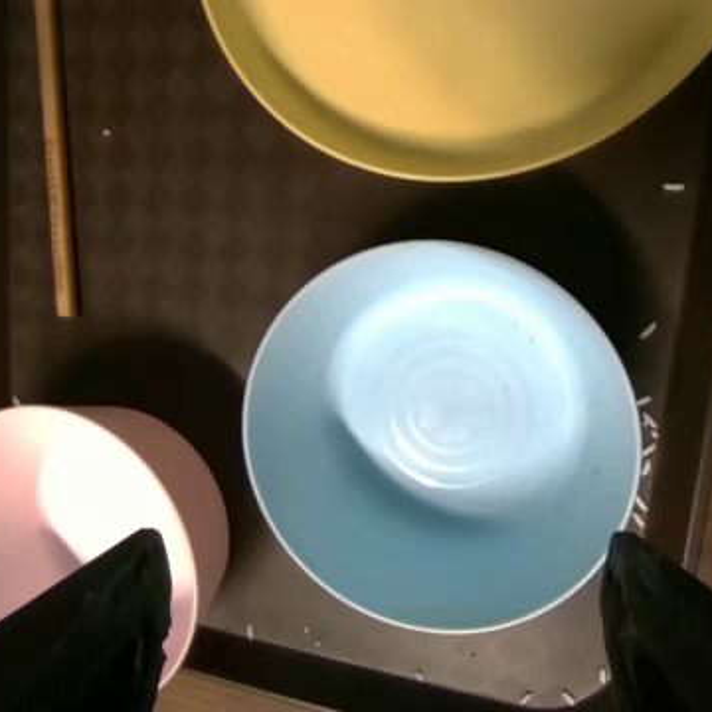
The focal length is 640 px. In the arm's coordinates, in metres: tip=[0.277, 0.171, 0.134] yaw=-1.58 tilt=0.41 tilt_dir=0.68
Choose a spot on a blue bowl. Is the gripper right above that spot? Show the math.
Blue bowl: pixel (444, 424)
Spot straight below the gripper: (485, 407)
Gap right in the image ≈ -0.015 m
Gap up in the image ≈ -0.007 m
Image right, in the arm's axes = (cos(yaw), sin(yaw)) = (cos(-1.58), sin(-1.58)) = (-0.009, -1.000)
Image up, in the arm's axes = (-sin(yaw), cos(yaw)) = (1.000, -0.009)
Move = gap right · image right + gap up · image up = -0.015 · (-0.009, -1.000) + (-0.007) · (1.000, -0.009) = (-0.007, 0.015) m
New position = tip + move = (0.277, 0.171) + (-0.007, 0.015) = (0.270, 0.186) m
Distance to move = √((-0.007)² + 0.015²) = 0.017 m
Lined up (within 0.02 m)? 0.017 < 0.02, so yes
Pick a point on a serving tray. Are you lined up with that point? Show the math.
Serving tray: pixel (188, 238)
Spot straight below the gripper: (485, 407)
Gap right in the image ≈ -0.119 m
Gap up in the image ≈ 0.061 m
Image right, in the arm's axes = (cos(yaw), sin(yaw)) = (cos(-1.58), sin(-1.58)) = (-0.009, -1.000)
Image up, in the arm's axes = (-sin(yaw), cos(yaw)) = (1.000, -0.009)
Move = gap right · image right + gap up · image up = -0.119 · (-0.009, -1.000) + 0.061 · (1.000, -0.009) = (0.062, 0.118) m
New position = tip + move = (0.277, 0.171) + (0.062, 0.118) = (0.339, 0.289) m
Distance to move = √(0.062² + 0.118²) = 0.133 m
Lined up (within 0.02 m)? 0.133 ≥ 0.02, so no
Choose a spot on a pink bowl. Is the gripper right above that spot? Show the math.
Pink bowl: pixel (50, 517)
Spot straight below the gripper: (485, 407)
Gap right in the image ≈ -0.195 m
Gap up in the image ≈ -0.064 m
Image right, in the arm's axes = (cos(yaw), sin(yaw)) = (cos(-1.58), sin(-1.58)) = (-0.009, -1.000)
Image up, in the arm's axes = (-sin(yaw), cos(yaw)) = (1.000, -0.009)
Move = gap right · image right + gap up · image up = -0.195 · (-0.009, -1.000) + (-0.064) · (1.000, -0.009) = (-0.062, 0.196) m
New position = tip + move = (0.277, 0.171) + (-0.062, 0.196) = (0.215, 0.367) m
Distance to move = √((-0.062)² + 0.196²) = 0.206 m
Lined up (within 0.02 m)? 0.206 ≥ 0.02, so no
